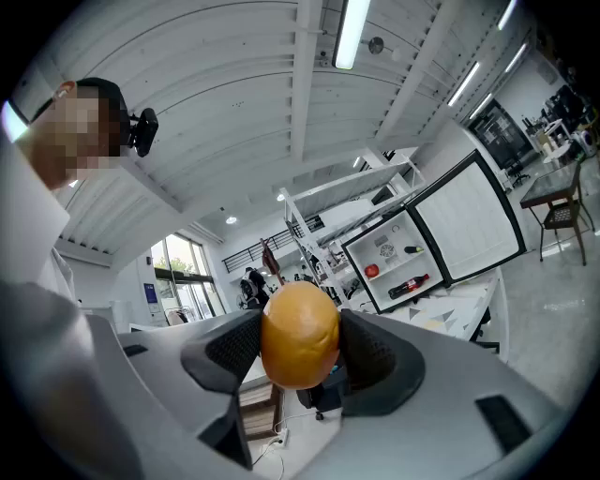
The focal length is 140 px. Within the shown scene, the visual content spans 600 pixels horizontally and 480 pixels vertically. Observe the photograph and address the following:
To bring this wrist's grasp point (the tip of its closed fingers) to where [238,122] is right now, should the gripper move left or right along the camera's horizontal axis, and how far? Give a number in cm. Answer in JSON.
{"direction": "left", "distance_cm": 65.4}

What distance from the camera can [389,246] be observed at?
0.825 m

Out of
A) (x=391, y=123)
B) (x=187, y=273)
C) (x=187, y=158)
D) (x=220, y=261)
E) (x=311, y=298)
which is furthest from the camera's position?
(x=220, y=261)

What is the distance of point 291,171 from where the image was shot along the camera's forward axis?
77.73 inches

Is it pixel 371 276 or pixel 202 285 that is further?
pixel 202 285

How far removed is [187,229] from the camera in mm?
4512

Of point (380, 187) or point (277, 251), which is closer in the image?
point (380, 187)

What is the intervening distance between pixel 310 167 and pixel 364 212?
4.135 ft

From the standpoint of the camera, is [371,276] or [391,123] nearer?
[371,276]

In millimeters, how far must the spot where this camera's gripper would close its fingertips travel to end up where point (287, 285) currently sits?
18

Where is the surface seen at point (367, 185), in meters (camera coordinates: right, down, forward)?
(0.915, -0.762, 1.780)

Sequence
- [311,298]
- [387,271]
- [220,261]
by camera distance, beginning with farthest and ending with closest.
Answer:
[220,261]
[387,271]
[311,298]

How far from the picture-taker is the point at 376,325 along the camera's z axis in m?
0.074

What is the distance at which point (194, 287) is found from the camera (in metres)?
4.080

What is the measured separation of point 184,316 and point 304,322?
4027mm

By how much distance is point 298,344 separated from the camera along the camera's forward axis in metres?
0.088

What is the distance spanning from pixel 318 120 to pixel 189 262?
5.698m

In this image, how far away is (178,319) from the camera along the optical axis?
2.225 metres

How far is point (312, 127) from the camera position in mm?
1668

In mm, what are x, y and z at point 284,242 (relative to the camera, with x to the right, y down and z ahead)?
(-772, 104, 6634)

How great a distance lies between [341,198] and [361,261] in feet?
3.807

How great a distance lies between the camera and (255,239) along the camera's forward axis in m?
6.742

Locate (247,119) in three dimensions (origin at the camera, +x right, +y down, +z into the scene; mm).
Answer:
(-569, -1299, 1196)

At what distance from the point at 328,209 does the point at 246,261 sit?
18.704 feet

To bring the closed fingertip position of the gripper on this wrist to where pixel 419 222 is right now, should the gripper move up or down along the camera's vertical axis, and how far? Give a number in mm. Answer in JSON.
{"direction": "up", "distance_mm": 134}

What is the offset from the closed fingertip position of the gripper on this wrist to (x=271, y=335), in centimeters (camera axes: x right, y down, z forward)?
(-1.5, 1.9, -1.2)

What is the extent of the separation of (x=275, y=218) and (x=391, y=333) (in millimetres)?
7012
